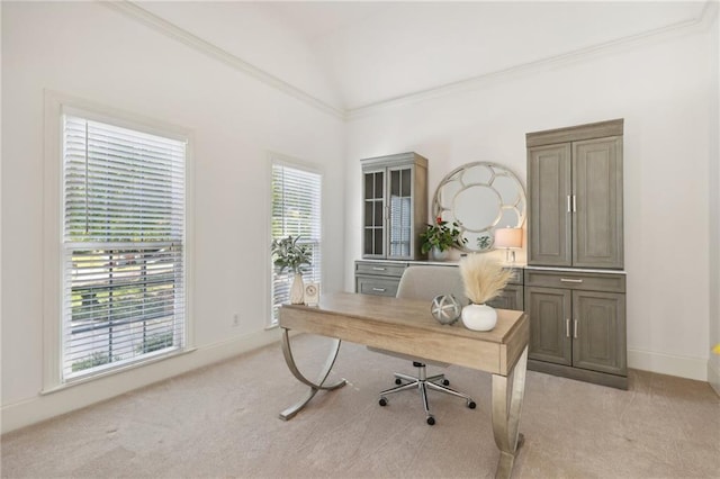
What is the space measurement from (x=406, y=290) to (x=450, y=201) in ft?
6.00

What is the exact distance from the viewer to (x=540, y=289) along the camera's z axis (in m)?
3.09

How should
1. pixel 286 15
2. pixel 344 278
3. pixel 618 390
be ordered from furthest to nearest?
pixel 344 278 > pixel 286 15 > pixel 618 390

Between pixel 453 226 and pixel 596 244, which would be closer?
pixel 596 244

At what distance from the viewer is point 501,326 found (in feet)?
5.67

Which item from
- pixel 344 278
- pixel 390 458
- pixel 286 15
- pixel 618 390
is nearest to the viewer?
pixel 390 458

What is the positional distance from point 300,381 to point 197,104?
8.54ft

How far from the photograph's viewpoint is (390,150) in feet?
15.1

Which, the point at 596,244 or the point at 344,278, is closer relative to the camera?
the point at 596,244

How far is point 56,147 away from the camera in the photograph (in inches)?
90.4

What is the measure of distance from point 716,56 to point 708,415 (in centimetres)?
278

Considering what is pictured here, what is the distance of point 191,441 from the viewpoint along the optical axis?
203 cm

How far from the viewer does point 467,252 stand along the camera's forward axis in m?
3.96

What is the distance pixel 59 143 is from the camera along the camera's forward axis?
2.31 metres

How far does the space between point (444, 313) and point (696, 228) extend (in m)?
2.78

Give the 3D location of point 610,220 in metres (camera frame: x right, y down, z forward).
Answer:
(2.10, -0.16, 2.86)

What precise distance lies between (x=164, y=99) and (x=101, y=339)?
6.49 ft

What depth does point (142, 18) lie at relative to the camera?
2709 millimetres

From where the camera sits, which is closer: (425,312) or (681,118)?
(425,312)

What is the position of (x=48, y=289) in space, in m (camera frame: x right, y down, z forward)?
(-2.06, 0.33, 2.27)

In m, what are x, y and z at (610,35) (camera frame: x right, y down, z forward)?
(2.35, -1.92, 3.21)

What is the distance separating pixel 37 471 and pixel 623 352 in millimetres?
3918

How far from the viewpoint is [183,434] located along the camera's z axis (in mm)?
2102
